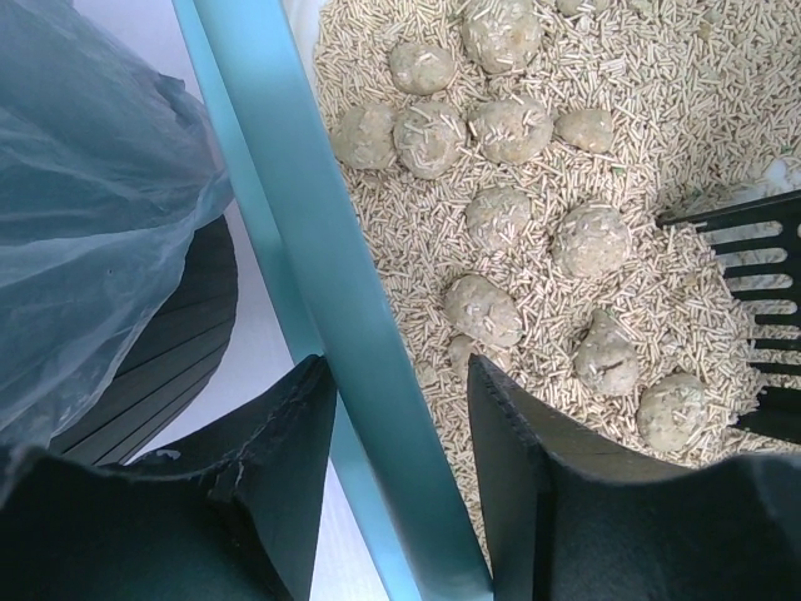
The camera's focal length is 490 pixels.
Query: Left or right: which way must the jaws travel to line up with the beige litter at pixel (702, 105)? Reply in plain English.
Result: Going by the photo, right.
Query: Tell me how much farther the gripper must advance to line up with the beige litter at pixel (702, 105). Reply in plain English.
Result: 128 millimetres more.
